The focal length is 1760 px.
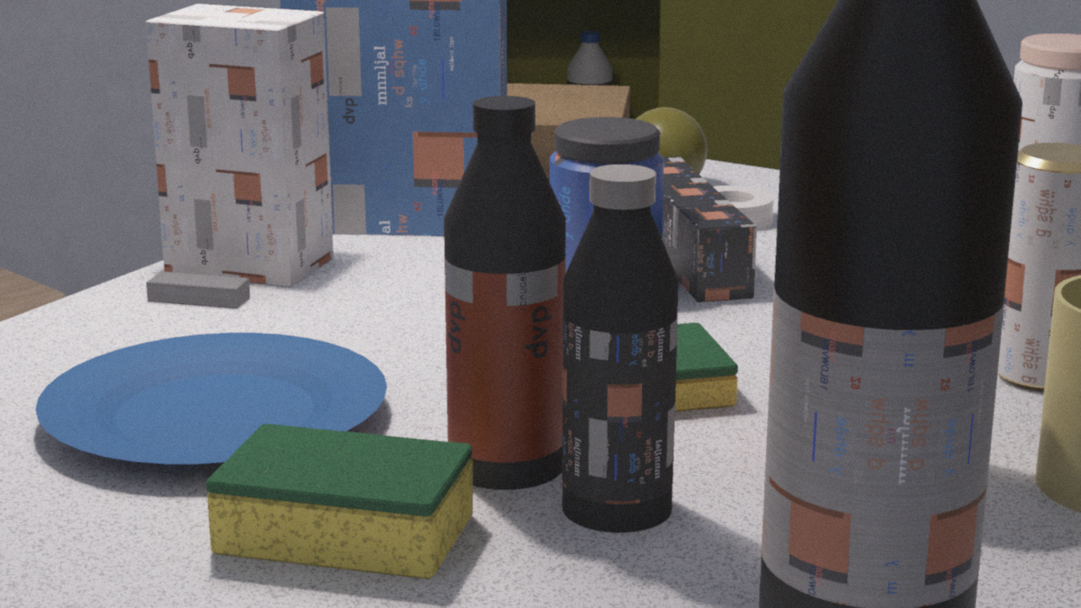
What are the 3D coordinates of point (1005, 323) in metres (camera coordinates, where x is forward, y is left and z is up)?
(0.998, -0.264, -0.011)

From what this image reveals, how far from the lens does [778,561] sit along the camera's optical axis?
0.70 metres

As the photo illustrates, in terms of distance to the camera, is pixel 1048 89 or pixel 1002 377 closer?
pixel 1002 377

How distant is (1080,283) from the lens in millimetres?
876

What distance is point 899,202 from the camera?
62.7 cm

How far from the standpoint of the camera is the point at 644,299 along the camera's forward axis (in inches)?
31.24

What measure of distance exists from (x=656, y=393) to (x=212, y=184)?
1.500 ft

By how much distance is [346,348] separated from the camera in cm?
101.9

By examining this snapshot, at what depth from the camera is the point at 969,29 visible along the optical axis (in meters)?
0.63

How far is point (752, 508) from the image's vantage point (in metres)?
0.85

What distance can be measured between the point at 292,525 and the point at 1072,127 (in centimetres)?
69.8

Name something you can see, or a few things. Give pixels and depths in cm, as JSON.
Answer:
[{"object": "sponge", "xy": [341, 500], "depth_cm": 78.2}, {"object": "box", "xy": [241, 142], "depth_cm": 114.4}]

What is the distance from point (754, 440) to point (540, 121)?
19.96 inches

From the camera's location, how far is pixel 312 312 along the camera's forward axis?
1.12 metres

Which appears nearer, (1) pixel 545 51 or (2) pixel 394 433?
(2) pixel 394 433

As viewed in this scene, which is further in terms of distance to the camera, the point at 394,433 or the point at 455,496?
the point at 394,433

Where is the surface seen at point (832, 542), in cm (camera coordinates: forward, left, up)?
(67.9, -11.3, -9.2)

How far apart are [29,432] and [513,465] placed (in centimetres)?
27.0
